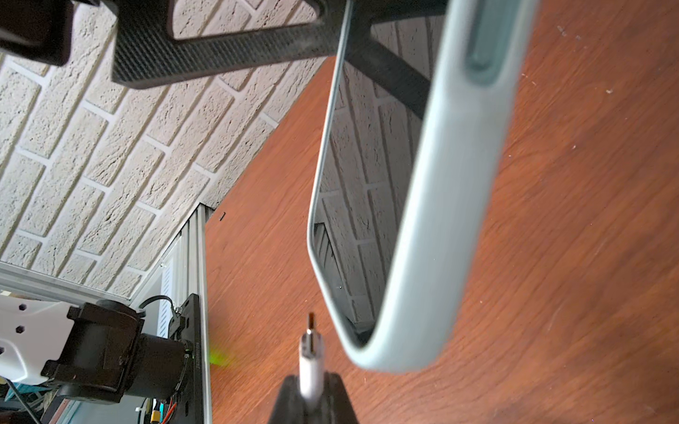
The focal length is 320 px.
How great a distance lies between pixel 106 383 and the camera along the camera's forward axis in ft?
0.99

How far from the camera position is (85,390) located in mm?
295

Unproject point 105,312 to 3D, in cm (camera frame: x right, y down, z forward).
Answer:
(-25.3, 10.2, 32.2)

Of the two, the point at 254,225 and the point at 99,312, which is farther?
the point at 254,225

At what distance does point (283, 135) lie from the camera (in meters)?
0.48

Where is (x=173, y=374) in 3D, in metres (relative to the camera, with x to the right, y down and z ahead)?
(-0.195, 0.178, 0.357)

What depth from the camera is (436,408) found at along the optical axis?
18.7cm

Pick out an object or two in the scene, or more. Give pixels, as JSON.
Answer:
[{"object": "phone", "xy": [430, 209]}]

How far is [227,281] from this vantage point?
41.2 centimetres

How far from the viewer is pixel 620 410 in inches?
5.61

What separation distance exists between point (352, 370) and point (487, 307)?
0.341 feet

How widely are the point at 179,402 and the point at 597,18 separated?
497 millimetres

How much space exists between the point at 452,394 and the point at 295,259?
193 mm

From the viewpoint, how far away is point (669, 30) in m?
0.19

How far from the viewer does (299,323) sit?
28.9cm

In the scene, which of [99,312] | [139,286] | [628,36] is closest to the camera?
[628,36]

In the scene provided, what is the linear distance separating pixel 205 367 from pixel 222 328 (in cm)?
4.5

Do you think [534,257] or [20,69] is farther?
[20,69]
